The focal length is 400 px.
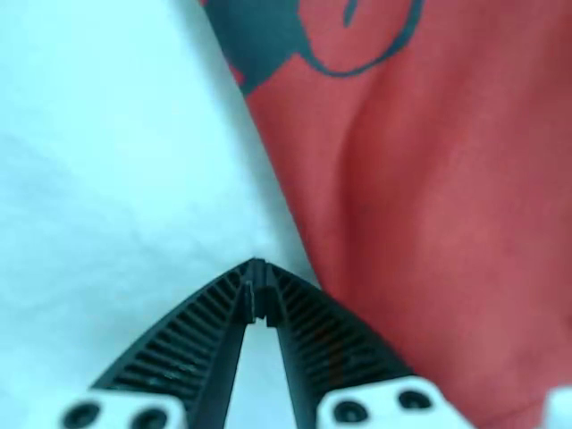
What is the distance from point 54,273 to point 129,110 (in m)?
0.056

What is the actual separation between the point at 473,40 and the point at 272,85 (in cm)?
5.6

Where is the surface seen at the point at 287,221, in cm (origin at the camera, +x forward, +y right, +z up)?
(11.8, 0.0, -0.2)

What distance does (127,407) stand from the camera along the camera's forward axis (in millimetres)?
73

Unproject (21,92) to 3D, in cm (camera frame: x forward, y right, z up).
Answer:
(10.9, -7.2, 3.3)

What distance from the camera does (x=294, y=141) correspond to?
11.2 centimetres

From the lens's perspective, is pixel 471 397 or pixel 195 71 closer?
pixel 195 71

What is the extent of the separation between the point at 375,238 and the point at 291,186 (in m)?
0.030

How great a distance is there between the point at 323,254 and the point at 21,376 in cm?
10.8

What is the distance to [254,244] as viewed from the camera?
0.391 ft

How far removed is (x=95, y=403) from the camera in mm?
74

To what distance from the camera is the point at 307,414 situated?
0.079 metres

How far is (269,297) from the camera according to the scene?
114mm

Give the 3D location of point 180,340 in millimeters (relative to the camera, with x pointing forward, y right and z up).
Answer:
(92, -24, -28)

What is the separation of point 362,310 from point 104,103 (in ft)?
0.316

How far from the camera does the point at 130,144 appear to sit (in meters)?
0.112

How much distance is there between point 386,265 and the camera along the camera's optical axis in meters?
0.124

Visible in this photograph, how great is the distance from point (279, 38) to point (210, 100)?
0.95 inches

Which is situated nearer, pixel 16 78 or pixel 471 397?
pixel 16 78

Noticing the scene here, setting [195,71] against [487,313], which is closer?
[195,71]

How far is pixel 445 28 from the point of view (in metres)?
0.108
